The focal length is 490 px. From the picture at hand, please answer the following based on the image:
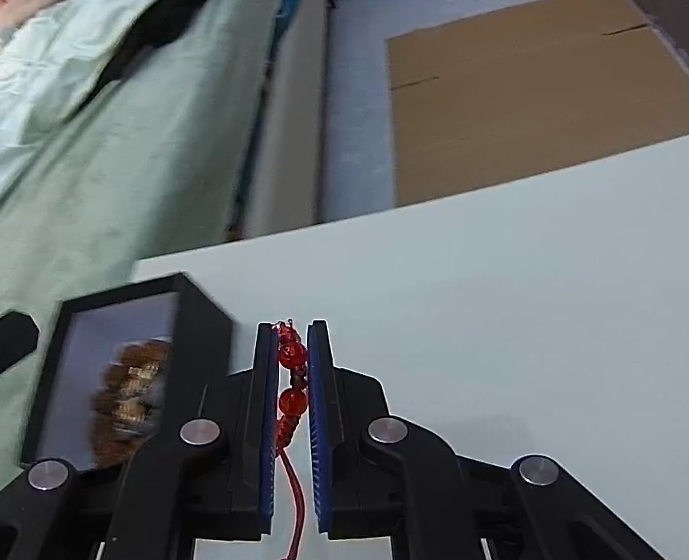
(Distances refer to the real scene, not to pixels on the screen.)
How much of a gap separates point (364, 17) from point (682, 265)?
1.417 m

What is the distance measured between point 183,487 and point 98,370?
27.4 cm

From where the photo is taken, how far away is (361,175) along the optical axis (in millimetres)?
1002

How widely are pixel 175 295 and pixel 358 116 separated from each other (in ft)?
3.069

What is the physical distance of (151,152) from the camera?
0.486 m

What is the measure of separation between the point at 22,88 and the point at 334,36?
95.8 centimetres

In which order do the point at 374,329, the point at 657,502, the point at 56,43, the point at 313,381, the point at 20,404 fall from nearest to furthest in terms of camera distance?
the point at 313,381 → the point at 657,502 → the point at 374,329 → the point at 20,404 → the point at 56,43

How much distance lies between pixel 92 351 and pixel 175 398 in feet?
0.387

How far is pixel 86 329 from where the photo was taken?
0.300m

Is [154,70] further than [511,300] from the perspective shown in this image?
Yes

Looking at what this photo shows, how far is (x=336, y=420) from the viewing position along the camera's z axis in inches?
3.51

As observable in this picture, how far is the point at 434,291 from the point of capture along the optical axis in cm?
26.6

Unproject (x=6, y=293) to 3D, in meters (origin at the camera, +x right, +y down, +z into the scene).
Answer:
(-0.360, 0.026, 0.439)

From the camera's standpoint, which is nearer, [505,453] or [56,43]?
[505,453]

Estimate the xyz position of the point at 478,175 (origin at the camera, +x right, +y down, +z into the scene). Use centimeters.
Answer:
(25.4, -18.9, 88.7)

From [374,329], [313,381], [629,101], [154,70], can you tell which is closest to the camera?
[313,381]

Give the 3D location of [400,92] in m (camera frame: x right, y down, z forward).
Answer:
(0.141, -0.438, 1.101)

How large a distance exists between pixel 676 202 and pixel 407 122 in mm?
869

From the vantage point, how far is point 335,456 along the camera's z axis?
82 millimetres

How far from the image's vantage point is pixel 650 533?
6.20 inches

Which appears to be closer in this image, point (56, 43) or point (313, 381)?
point (313, 381)

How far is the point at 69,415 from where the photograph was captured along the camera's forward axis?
10.57 inches

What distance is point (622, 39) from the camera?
90.9 centimetres
